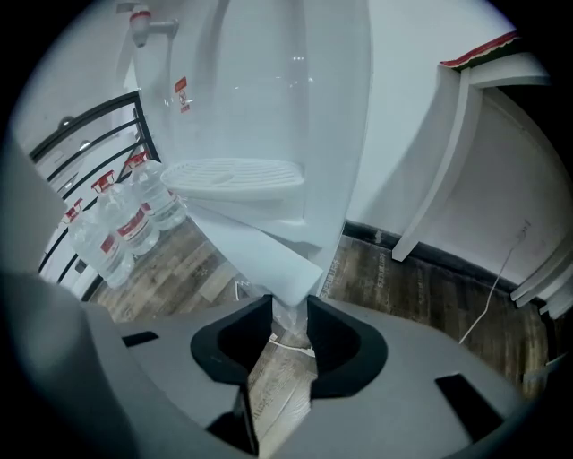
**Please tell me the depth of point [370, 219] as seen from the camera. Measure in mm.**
526 mm

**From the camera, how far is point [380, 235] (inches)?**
21.4 in

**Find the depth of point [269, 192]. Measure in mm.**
84 mm

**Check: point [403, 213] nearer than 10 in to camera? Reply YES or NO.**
NO

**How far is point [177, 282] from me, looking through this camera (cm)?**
49.4 cm

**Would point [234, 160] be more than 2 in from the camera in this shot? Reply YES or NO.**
YES

